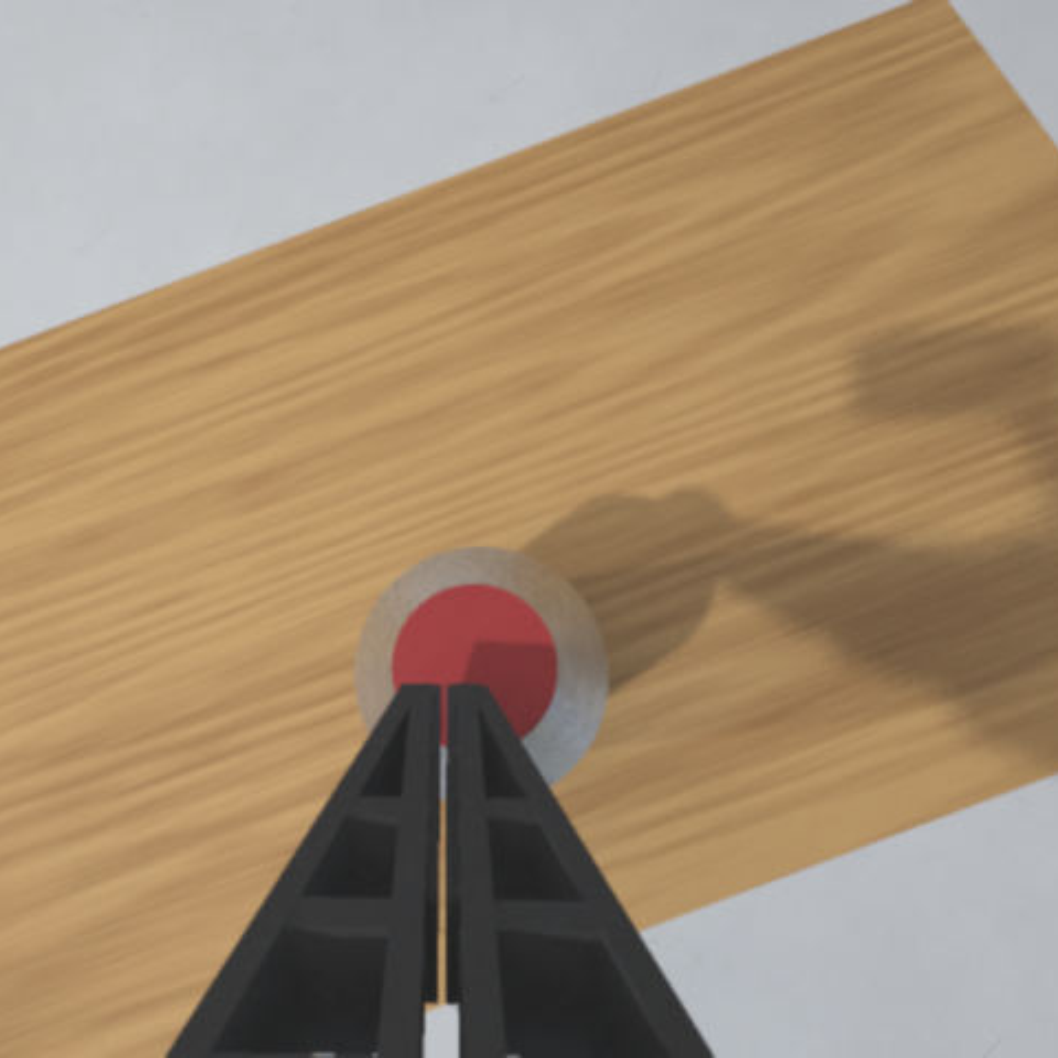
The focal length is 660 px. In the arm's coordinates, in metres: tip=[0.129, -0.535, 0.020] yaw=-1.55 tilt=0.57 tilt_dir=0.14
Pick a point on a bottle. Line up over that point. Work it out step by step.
Bottle: at (490, 649)
Going straight down, the gripper lands at: (449, 720)
Offset right in the image ≈ 0.007 m
Offset up in the image ≈ 0.013 m
Image right, in the arm's axes = (cos(yaw), sin(yaw)) = (cos(-1.55), sin(-1.55)) = (0.021, -1.000)
Image up, in the arm's axes = (-sin(yaw), cos(yaw)) = (1.000, 0.021)
Move = offset right · image right + offset up · image up = 0.007 · (0.021, -1.000) + 0.013 · (1.000, 0.021) = (0.013, -0.007) m
Target = tip + move = (0.129, -0.535) + (0.013, -0.007) = (0.142, -0.542) m
Length of the move = √(0.013² + (-0.007)²) = 0.015 m
Lined up before moving (within 0.02 m)? 0.015 < 0.02, so yes
